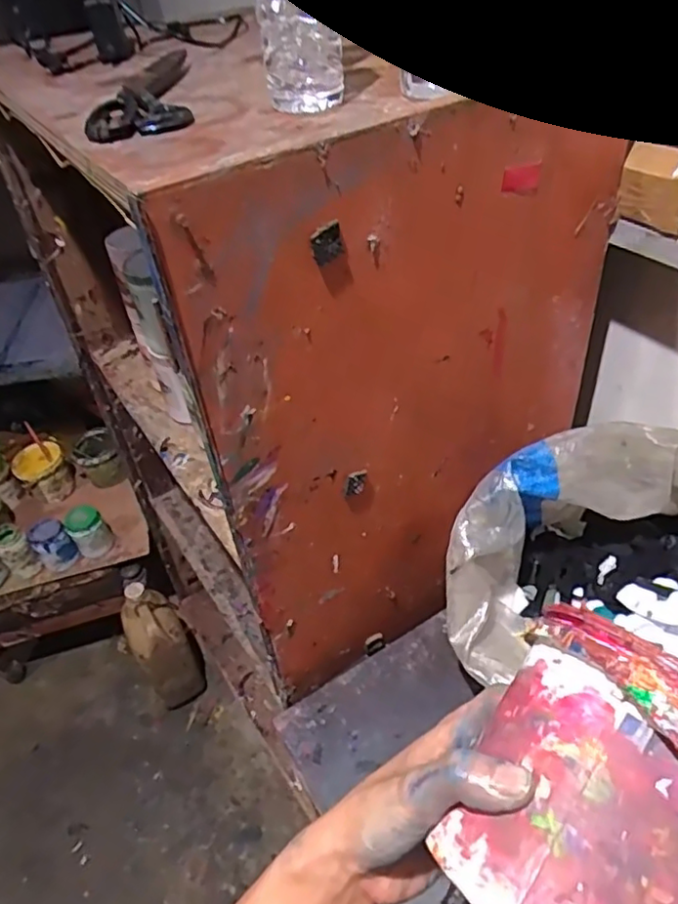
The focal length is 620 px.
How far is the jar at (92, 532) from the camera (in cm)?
153.3
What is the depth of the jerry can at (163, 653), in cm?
160.2
